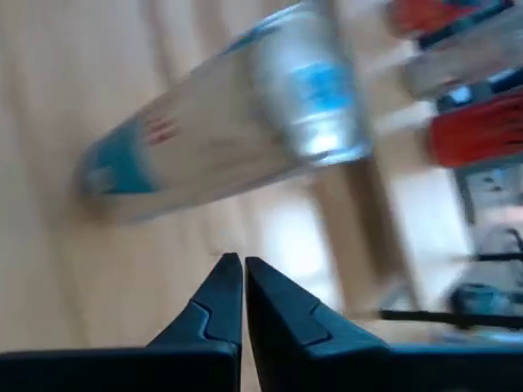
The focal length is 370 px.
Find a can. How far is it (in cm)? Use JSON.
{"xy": [260, 120], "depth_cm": 11.3}
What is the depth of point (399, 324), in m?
0.410
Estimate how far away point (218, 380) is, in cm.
3.5
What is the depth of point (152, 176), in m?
0.157
